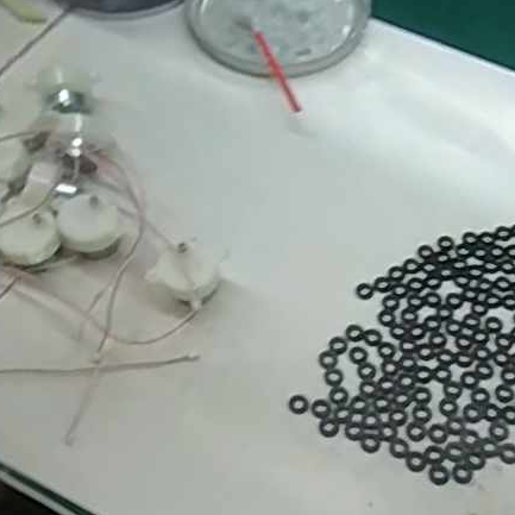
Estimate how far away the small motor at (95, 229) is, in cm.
39.1
